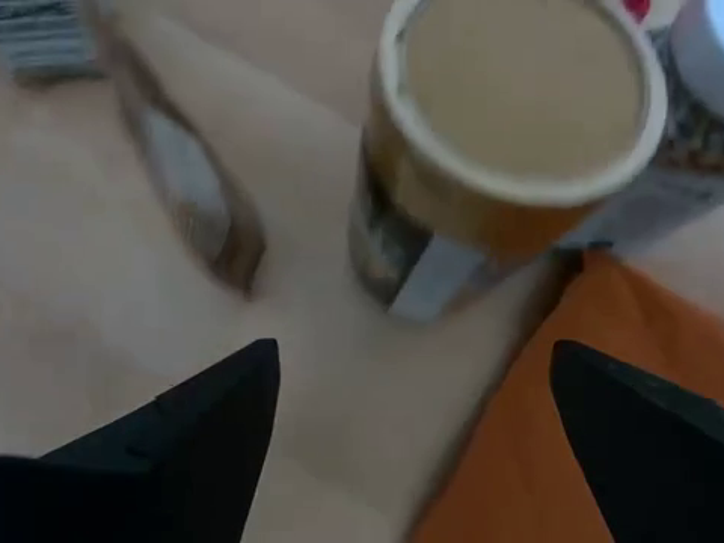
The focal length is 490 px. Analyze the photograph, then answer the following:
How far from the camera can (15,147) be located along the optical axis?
202 mm

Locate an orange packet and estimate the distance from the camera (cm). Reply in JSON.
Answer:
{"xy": [524, 453], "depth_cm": 17.5}

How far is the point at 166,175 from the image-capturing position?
8.03 inches

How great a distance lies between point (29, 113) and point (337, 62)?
0.133m

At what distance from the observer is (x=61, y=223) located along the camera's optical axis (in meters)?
0.194

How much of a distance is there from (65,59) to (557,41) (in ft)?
0.623

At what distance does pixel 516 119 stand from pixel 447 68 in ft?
0.056

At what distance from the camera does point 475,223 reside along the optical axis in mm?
97

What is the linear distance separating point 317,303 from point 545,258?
3.88 inches

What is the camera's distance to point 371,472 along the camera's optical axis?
17.7 centimetres

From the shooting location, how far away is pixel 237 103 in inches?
8.57

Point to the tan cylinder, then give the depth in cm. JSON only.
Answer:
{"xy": [510, 144], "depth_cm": 9.1}

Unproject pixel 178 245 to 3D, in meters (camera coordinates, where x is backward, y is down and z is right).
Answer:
(-0.196, -0.010, -0.072)

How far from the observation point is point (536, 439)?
177mm

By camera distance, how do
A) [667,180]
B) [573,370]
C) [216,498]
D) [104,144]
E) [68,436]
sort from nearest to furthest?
[216,498] → [573,370] → [667,180] → [68,436] → [104,144]

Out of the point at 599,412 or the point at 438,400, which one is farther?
the point at 438,400

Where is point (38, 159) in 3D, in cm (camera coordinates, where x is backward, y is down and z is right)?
(-20.1, -4.6, -13.2)

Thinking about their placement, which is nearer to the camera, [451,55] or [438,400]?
[451,55]

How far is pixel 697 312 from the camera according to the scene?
196 mm
